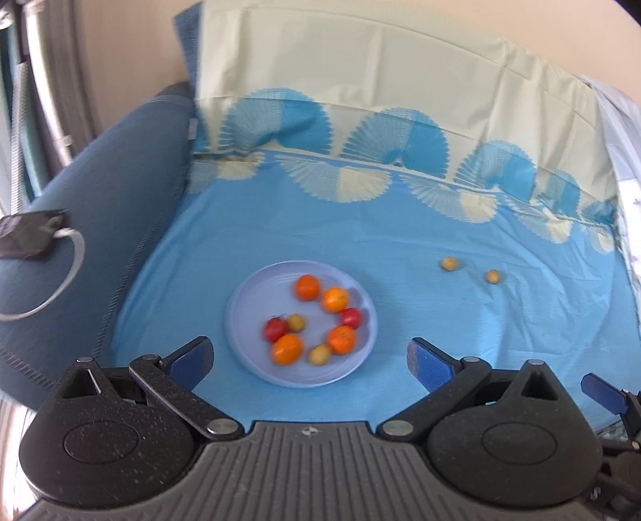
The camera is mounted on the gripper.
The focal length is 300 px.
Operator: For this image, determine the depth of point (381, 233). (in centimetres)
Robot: about 54.0 cm
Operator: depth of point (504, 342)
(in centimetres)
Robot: about 38.9 cm
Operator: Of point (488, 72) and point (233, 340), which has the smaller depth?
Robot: point (233, 340)
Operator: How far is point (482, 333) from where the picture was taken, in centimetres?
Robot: about 41.2 cm
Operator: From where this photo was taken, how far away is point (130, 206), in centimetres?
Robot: about 38.9 cm
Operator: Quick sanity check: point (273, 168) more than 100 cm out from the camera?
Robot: no
